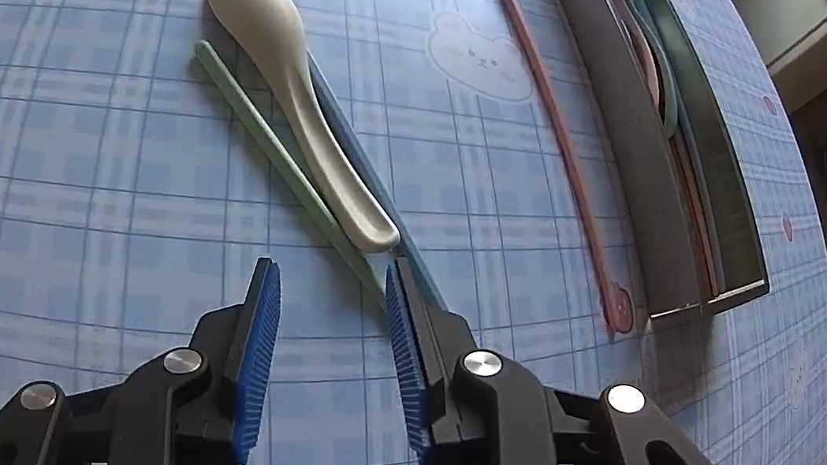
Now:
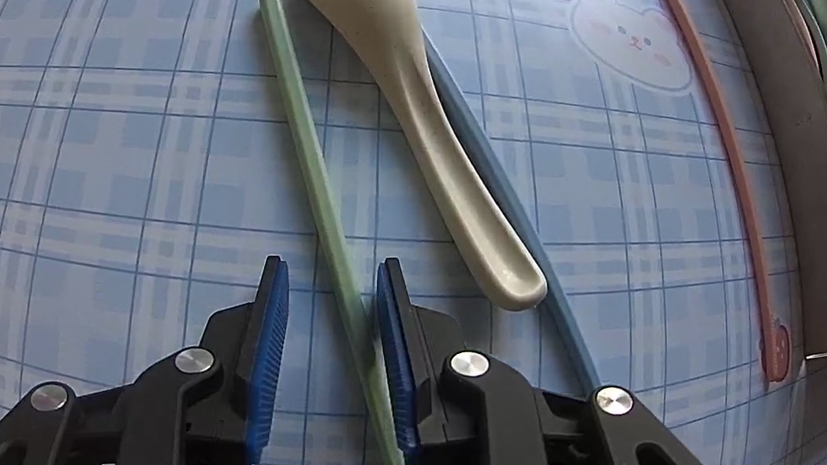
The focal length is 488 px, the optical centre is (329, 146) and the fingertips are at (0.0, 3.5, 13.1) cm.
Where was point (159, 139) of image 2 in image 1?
[104, 127]
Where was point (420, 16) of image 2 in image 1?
[306, 39]
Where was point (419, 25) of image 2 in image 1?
[305, 47]
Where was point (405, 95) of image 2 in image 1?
[293, 99]
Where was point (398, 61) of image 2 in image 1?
[288, 73]
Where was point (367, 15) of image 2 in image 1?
[266, 37]
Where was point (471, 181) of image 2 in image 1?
[344, 165]
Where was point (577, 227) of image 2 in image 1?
[427, 200]
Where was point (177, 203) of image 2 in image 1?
[119, 175]
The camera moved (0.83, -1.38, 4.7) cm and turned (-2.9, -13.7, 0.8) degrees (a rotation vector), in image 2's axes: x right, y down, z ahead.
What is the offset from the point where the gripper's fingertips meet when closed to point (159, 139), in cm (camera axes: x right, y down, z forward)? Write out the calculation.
Match in image 1: (104, 127)
Lens distortion: too large to triangulate
Estimated depth ≈ 14.4 cm
Right of the camera ≈ -5.2 cm
Down from the camera ≈ -0.2 cm
Offset = (right, down, depth) - fingertips = (-5.2, -0.2, 14.4) - (0.0, 3.5, 13.1) = (-5.2, -3.7, 1.3) cm
Would closing now pinch that exact spot? no
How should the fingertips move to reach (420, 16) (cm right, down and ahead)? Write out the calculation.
Match in image 1: (306, 39)
Lens distortion: small
Without the rotation = (306, 39) rotated by (2.9, 13.7, -0.8) degrees = (423, 10)
Parallax in y = 10 - 16 = -6 px, too small to triangulate
Estimated depth ≈ 16.8 cm
Right of the camera ≈ 3.2 cm
Down from the camera ≈ -4.7 cm
Offset = (right, down, depth) - fingertips = (3.2, -4.7, 16.8) - (0.0, 3.5, 13.1) = (3.2, -8.2, 3.7) cm
Would closing now pinch that exact spot? no
